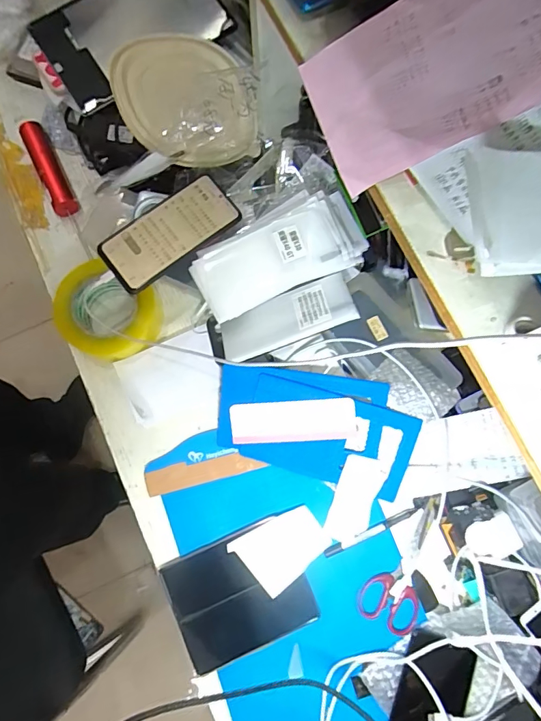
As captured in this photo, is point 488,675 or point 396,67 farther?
point 488,675

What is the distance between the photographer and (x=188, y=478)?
0.56 meters

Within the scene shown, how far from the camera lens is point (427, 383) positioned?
521 mm

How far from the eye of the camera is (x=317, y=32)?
400 millimetres

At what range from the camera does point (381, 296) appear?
0.60m

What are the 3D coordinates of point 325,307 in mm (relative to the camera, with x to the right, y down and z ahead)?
(65, -63, 520)

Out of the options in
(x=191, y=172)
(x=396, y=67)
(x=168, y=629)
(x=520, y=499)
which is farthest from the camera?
(x=168, y=629)

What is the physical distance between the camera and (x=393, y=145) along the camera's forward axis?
0.36 meters

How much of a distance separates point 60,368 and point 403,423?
115.6 cm

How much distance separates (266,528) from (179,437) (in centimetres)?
15.9

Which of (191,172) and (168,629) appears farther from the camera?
(168,629)

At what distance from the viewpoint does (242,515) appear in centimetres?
55.4

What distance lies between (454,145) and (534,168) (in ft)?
0.20

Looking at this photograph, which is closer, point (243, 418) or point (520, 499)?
point (520, 499)

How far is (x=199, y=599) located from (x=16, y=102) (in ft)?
2.53

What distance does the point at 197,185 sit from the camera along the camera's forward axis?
55.0cm

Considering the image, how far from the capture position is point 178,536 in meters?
0.55

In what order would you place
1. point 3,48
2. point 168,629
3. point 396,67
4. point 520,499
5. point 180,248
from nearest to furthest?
point 396,67 → point 520,499 → point 180,248 → point 3,48 → point 168,629

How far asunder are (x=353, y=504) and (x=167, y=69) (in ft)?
2.07

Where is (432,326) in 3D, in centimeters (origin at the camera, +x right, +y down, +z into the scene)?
(19.6, -4.2, 53.2)

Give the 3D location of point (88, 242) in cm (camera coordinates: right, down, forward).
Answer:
(-25.3, -16.4, 61.0)

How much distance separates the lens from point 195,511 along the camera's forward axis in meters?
0.55

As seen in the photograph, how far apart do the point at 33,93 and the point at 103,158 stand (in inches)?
7.22
